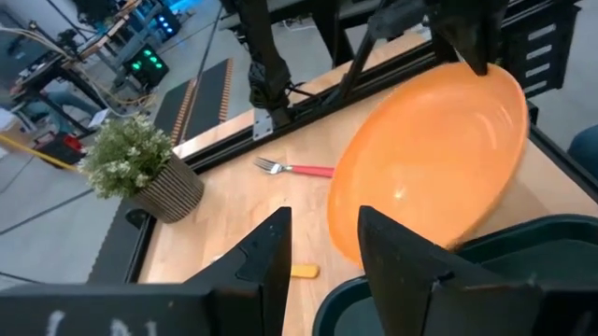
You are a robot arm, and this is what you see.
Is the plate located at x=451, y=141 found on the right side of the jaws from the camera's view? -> yes
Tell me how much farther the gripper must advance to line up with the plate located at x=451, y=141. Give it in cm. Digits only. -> 20.3
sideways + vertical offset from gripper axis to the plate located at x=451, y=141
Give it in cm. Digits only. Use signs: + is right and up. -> (14.2, -2.1)
